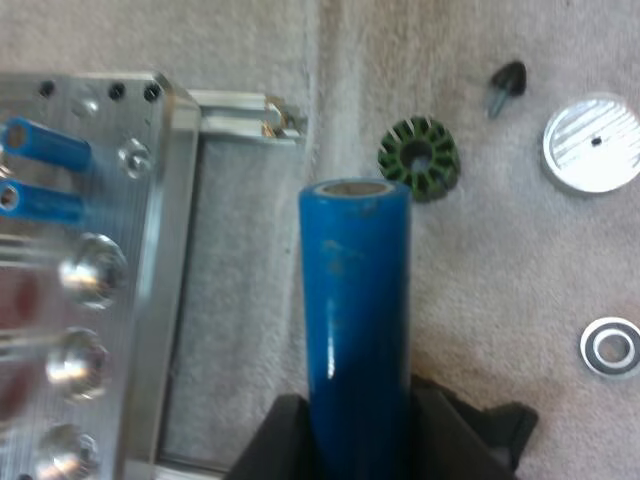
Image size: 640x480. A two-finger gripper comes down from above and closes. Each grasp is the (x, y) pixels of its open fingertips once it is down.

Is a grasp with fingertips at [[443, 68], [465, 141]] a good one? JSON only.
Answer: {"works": false, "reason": "misses"}

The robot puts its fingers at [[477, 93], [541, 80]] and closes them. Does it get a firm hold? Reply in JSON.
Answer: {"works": true}

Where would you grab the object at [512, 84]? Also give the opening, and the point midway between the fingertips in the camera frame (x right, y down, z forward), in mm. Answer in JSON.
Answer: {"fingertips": [[470, 84], [546, 85]], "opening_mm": 40, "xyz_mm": [97, -92, 340]}

